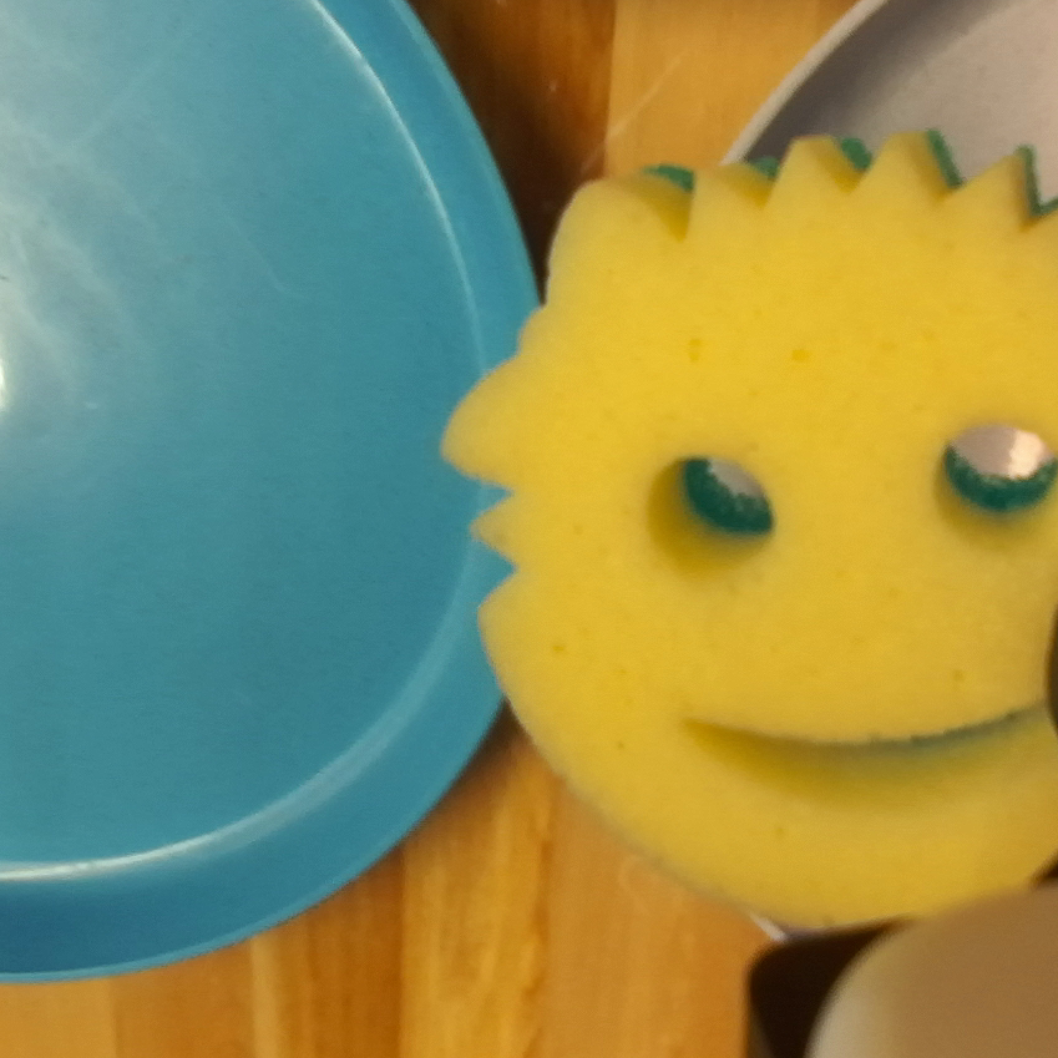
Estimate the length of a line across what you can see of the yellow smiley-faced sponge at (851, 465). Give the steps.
Real size: about 9.4 cm
Endpoints: (646, 852), (1017, 154)
Apparent size = sqrt((1017 - 646)^2 + (852 - 154)^2) = 790 px
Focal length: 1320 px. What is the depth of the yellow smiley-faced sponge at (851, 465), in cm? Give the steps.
Depth = focal length * real size / apparent size = 1320 * 9.4 / 790 = 15.7 cm
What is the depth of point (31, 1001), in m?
0.32
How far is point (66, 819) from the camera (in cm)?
29.7
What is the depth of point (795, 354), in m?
0.14
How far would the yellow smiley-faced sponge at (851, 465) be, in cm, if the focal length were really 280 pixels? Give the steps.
Depth = focal length * real size / apparent size = 280 * 9.4 / 790 = 3.3 cm
